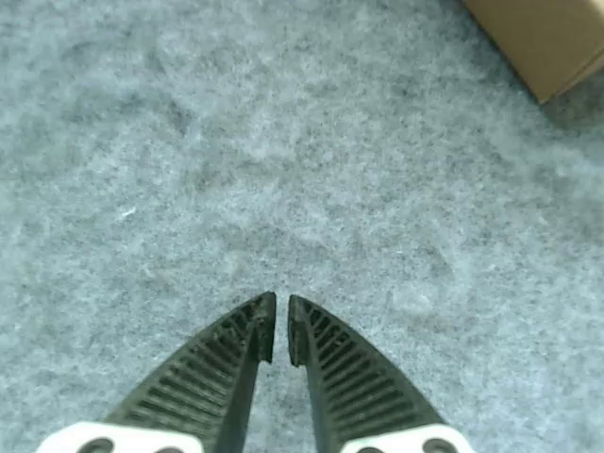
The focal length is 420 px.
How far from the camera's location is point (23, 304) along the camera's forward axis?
144 millimetres

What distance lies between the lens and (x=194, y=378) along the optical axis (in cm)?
8.9

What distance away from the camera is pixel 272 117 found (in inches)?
5.86

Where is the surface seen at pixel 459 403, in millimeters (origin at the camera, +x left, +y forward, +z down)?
(-46, 133, 55)

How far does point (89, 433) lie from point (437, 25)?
15.5 centimetres

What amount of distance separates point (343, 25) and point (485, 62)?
0.051 meters

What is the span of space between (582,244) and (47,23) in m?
0.204

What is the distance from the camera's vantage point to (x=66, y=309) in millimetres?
143

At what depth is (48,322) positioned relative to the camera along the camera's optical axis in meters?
0.143

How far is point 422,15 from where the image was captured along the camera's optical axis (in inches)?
5.97

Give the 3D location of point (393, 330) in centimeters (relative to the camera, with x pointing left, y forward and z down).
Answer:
(-2.6, 13.7, 3.3)

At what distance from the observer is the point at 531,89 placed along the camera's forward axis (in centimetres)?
14.3

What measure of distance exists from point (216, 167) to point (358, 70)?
60 mm

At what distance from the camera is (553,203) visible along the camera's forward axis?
0.141 m

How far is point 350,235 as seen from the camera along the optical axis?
14.2cm

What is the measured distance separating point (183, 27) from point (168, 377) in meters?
0.124

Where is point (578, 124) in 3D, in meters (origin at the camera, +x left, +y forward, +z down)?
(-0.090, 0.144, -0.035)

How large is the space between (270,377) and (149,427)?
6.4 cm
